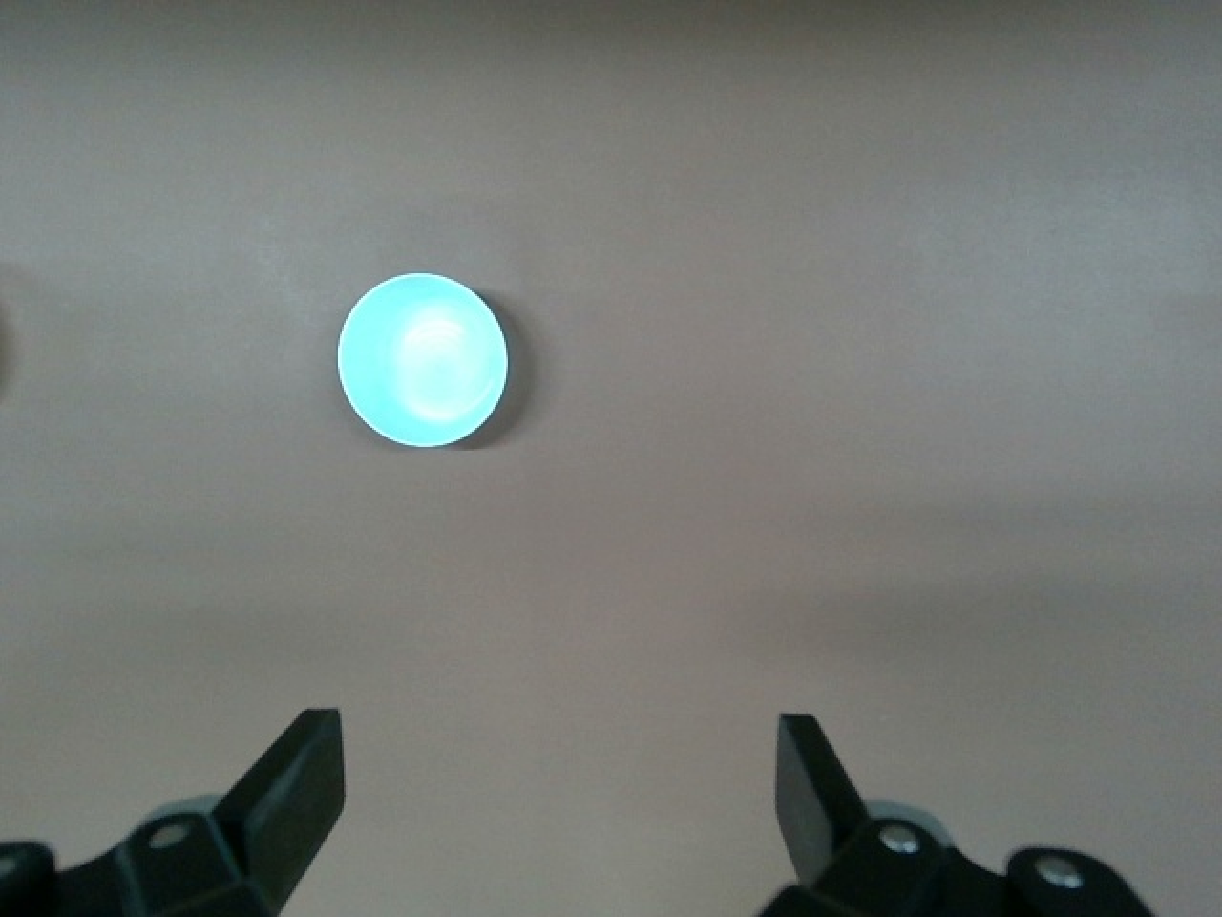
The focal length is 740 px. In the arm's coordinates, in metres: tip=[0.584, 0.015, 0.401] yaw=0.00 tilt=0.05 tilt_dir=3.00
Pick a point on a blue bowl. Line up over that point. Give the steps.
Blue bowl: at (424, 360)
Going straight down, the gripper lands at: (625, 483)
Error right in the picture ≈ -0.147 m
Error up in the picture ≈ 0.094 m
Picture right, in the arm's axes = (cos(yaw), sin(yaw)) = (cos(0.00), sin(0.00)) = (1.000, 0.000)
Picture up, in the arm's axes = (-sin(yaw), cos(yaw)) = (0.000, 1.000)
Move = error right × picture right + error up × picture up = -0.147 × (1.000, 0.000) + 0.094 × (0.000, 1.000) = (-0.147, 0.094) m
New position = tip + move = (0.584, 0.015) + (-0.147, 0.094) = (0.437, 0.109) m
Distance to move = √((-0.147)² + 0.094²) = 0.174 m
Lined up to begin with (within 0.02 m)? 0.174 ≥ 0.02, so no
